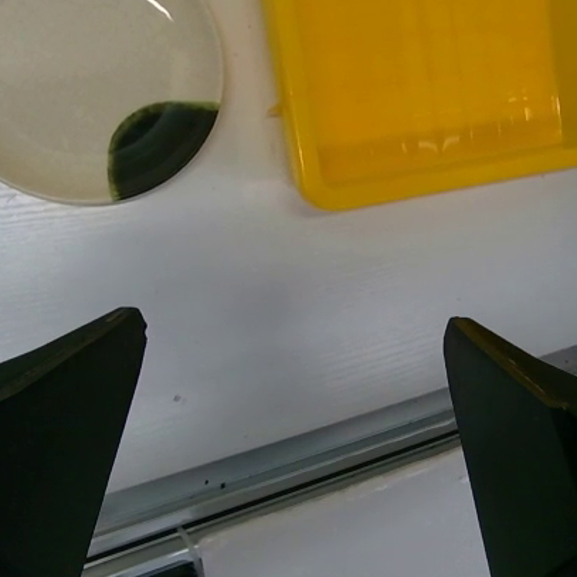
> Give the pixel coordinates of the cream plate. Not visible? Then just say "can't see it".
65,58
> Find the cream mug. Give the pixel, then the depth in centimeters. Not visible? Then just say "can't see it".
can't see it
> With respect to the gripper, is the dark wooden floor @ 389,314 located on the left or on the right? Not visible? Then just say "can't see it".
can't see it
